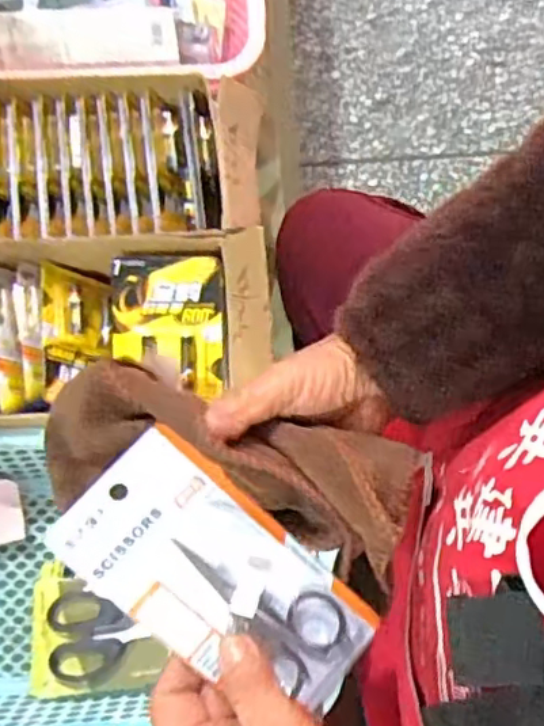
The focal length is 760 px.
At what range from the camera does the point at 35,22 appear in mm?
675

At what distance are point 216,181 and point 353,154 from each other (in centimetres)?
57.2

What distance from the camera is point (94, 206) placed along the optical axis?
2.075ft

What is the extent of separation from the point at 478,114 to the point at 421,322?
0.92m

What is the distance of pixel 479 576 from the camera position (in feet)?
0.99

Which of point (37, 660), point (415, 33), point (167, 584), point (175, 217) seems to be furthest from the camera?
point (415, 33)

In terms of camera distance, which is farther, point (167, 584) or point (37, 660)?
point (37, 660)

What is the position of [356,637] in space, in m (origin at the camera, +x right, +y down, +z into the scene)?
(0.042, 0.136, 0.367)

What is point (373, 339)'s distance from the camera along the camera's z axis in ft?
1.26

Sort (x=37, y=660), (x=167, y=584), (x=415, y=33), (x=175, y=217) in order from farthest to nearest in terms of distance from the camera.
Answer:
(x=415, y=33)
(x=175, y=217)
(x=37, y=660)
(x=167, y=584)

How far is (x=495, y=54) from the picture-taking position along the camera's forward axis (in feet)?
3.96

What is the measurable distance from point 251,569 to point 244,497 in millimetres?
35

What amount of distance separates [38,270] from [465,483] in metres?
0.40

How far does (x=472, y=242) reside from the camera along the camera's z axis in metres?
0.37

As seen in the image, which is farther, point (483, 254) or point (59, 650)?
point (59, 650)

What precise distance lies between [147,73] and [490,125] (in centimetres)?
69.5

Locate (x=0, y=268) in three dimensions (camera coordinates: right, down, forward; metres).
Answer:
(-0.210, -0.073, 0.636)

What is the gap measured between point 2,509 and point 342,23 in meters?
0.96

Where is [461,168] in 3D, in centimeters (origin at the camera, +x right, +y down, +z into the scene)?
(29.0, -29.3, 114.7)

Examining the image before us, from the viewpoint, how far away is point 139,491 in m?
0.35

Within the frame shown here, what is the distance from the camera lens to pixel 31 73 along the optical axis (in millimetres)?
663

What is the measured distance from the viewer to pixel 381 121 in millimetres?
1186
